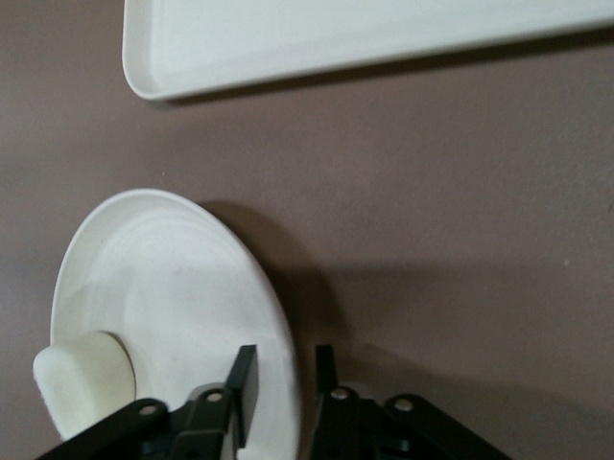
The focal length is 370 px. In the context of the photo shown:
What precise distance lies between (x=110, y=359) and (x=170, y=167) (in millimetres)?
124

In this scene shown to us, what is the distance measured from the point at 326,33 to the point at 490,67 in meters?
0.075

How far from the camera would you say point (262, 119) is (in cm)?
19.7

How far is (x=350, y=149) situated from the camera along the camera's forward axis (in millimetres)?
172

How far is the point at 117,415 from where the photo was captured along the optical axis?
107 mm

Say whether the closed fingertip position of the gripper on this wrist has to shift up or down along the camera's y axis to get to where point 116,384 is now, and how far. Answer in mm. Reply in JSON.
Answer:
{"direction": "down", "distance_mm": 33}

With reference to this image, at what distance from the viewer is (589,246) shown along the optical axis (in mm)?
128

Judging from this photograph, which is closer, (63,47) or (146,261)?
(146,261)

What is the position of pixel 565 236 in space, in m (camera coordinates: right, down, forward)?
(0.091, 0.002, 0.131)

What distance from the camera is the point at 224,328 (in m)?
0.197

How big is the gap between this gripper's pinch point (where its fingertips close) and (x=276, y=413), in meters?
0.032

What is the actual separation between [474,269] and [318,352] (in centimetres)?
7.0

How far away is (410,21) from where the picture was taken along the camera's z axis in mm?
154

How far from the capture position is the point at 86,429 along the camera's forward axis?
0.101m

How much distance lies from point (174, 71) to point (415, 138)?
0.159 metres

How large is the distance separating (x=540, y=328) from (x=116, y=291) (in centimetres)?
23.6

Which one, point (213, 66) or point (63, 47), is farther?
point (63, 47)

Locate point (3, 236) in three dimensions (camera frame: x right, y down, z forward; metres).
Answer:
(-0.286, 0.004, 0.344)

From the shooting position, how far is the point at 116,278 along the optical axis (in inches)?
9.44

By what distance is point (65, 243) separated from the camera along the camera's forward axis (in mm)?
291

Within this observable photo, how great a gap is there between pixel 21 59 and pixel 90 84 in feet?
0.382

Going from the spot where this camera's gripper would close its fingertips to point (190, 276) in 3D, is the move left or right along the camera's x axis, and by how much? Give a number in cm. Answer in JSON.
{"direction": "left", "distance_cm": 5.6}

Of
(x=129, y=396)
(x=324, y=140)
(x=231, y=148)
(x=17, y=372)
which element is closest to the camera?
(x=324, y=140)

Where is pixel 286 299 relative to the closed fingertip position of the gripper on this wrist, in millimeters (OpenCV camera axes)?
(-1, -25, 24)

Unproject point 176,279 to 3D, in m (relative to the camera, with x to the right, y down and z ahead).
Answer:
(-0.077, 0.028, 0.214)

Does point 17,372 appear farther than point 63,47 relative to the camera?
Yes

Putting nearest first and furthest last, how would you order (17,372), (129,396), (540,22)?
(540,22) < (129,396) < (17,372)
